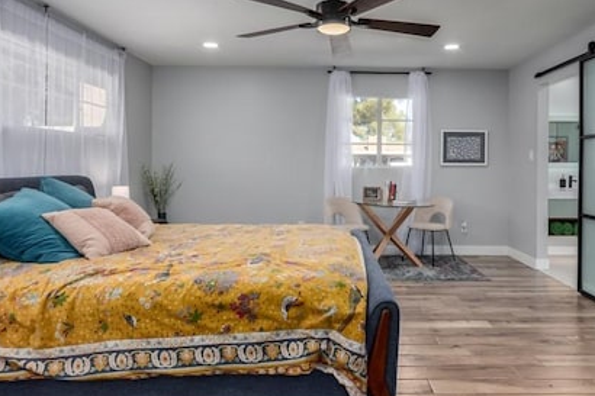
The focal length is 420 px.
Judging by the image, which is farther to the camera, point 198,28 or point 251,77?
point 251,77

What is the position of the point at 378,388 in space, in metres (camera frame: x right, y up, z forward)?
(0.35, -0.79, 1.80)

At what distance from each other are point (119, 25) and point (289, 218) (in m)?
2.93

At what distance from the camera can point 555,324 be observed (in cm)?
306

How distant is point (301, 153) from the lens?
5.50m

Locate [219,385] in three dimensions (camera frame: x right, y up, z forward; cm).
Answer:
(-33, -80, 191)

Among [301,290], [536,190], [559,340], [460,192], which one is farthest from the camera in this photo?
[460,192]

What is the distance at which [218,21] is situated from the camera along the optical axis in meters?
3.63

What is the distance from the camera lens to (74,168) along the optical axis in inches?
152

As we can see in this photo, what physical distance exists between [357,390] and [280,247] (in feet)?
3.16

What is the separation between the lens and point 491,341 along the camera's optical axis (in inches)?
110

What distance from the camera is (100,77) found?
4182 mm

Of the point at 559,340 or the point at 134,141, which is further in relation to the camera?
the point at 134,141

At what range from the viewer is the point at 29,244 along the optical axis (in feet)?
7.65

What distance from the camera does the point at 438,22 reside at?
11.4 ft

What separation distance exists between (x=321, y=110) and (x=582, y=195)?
3138 millimetres

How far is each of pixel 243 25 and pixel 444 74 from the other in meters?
2.93

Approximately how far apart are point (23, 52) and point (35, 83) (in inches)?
9.1

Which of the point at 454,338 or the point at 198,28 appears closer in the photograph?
the point at 454,338

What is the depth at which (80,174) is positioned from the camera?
13.0 ft

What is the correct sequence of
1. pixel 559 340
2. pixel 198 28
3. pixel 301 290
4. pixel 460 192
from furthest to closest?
pixel 460 192 > pixel 198 28 > pixel 559 340 > pixel 301 290

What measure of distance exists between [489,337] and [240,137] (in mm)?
3826

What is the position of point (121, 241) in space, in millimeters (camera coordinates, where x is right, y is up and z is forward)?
(-1032, -246, 2598)
